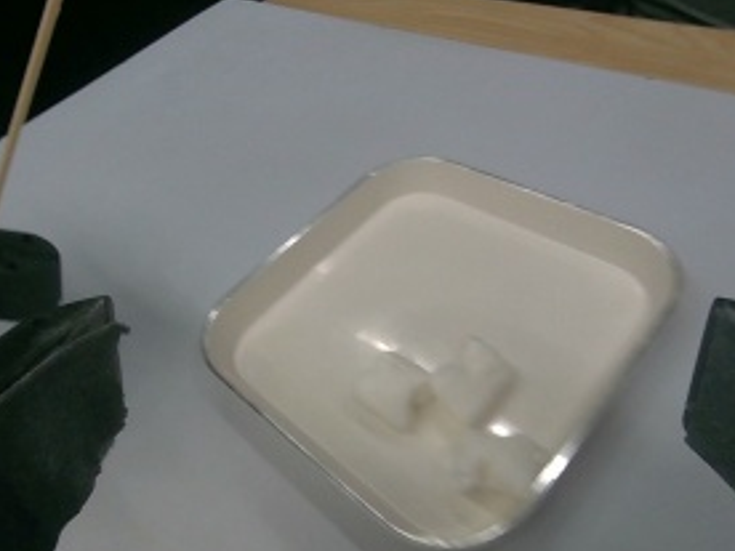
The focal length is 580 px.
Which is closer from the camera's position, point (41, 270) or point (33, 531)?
point (33, 531)

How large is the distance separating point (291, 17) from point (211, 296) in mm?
309

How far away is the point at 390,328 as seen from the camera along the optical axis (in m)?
0.246

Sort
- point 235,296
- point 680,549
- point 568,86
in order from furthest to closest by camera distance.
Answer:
point 568,86, point 235,296, point 680,549

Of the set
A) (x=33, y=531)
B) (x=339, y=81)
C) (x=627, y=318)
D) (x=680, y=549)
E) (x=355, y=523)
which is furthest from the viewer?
(x=339, y=81)

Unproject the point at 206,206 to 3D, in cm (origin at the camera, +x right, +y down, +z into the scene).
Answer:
(-9.4, -4.0, 33.5)

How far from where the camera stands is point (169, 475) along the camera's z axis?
0.221 m

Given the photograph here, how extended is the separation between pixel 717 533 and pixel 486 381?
0.082m

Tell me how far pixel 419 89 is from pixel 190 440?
0.835 feet

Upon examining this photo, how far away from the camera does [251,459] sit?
0.219m

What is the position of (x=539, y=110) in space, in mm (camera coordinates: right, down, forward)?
(95, -92, 329)

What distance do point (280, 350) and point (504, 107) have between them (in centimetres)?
19.4

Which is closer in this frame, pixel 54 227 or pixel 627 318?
pixel 627 318

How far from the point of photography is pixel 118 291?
301 mm

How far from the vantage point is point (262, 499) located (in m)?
0.207

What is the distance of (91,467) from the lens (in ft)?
0.251

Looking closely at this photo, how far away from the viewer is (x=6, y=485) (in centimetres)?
6.0

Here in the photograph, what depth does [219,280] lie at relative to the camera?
29.0 centimetres

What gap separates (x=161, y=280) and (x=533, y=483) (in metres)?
0.210

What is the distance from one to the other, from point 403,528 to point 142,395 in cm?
13.4

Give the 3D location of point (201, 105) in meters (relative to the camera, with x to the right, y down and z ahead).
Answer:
(-0.122, -0.124, 0.419)

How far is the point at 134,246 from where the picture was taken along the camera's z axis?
325mm

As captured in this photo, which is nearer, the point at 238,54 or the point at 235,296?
the point at 235,296
